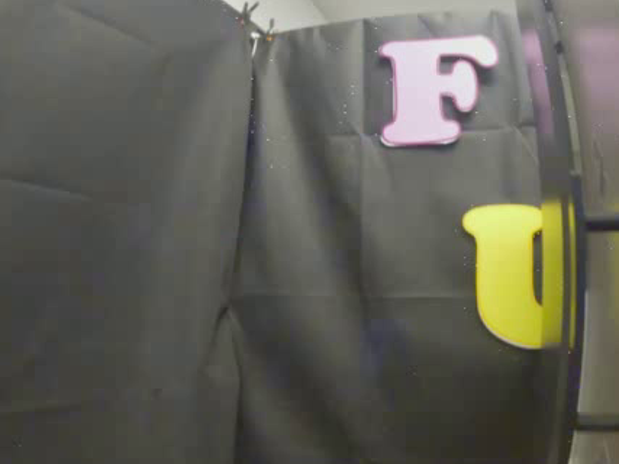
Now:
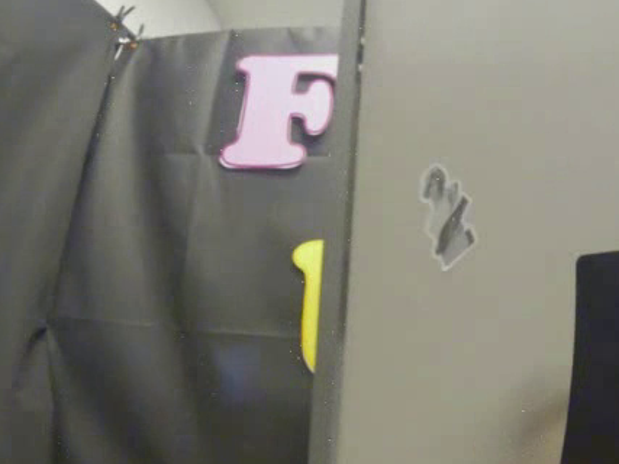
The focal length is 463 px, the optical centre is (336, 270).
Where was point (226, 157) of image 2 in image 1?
[386, 136]
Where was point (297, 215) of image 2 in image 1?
[462, 185]
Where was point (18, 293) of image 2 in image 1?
[200, 274]
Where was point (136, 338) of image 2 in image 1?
[320, 309]
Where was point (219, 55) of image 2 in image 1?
[359, 43]
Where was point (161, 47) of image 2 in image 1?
[298, 38]
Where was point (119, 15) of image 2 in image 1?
[245, 11]
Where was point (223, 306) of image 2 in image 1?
[403, 274]
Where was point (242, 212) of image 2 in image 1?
[409, 186]
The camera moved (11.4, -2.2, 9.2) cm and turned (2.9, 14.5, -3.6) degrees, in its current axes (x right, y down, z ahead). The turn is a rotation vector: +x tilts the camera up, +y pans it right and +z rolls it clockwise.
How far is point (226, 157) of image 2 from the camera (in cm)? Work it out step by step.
In image 1: (386, 136)
Lens distortion: too large to triangulate
Depth by eye ≈ 99.5 cm
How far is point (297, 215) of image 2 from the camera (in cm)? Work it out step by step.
In image 1: (462, 185)
Lens distortion: too large to triangulate
Depth by eye ≈ 95.0 cm
